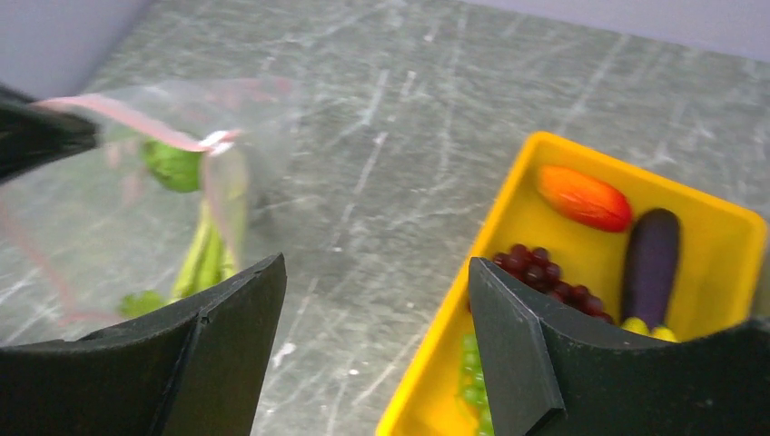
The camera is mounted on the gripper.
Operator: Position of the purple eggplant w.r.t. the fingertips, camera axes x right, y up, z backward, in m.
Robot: 0.269, -0.034, -0.249
